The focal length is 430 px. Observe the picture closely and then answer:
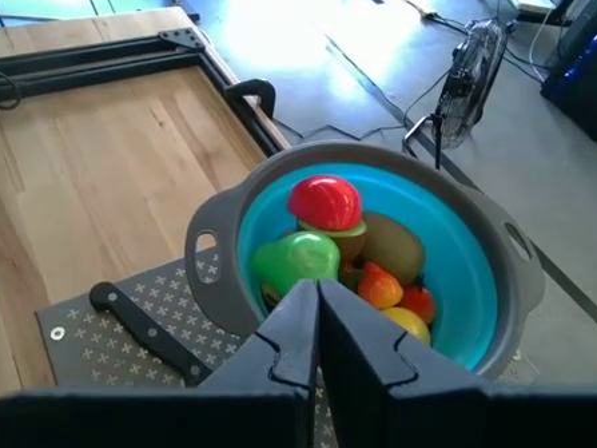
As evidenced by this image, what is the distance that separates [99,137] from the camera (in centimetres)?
57.9

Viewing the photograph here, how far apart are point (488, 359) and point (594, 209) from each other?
2.272m

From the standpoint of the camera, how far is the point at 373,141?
2065 millimetres

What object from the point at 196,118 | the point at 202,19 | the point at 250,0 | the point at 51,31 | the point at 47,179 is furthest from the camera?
the point at 250,0

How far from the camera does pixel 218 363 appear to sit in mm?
298

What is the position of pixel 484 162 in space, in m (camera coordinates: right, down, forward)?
(0.913, -0.304, 2.156)

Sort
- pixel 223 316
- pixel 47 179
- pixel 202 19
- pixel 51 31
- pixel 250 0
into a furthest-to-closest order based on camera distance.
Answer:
pixel 250 0, pixel 202 19, pixel 51 31, pixel 47 179, pixel 223 316

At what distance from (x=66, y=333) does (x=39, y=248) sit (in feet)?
0.733

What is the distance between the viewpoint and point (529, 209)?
2.009 meters

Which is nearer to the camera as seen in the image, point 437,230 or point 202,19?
point 437,230

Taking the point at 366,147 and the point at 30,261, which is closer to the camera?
the point at 366,147

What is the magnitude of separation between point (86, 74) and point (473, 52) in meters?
1.622

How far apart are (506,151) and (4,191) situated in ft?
7.477

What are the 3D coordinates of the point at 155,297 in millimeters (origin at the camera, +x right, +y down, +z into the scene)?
(-106, 54, 317)

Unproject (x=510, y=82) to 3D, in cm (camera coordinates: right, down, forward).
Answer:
(131.0, -87.6, 269.2)

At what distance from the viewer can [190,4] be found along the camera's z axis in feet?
8.096

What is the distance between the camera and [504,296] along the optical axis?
0.293m

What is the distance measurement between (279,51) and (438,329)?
2.308 meters

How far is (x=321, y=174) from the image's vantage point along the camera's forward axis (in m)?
0.343

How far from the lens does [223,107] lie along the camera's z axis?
0.666 meters

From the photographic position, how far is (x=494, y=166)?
84.66 inches

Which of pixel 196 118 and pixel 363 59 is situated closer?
pixel 196 118

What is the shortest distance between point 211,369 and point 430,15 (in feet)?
10.741
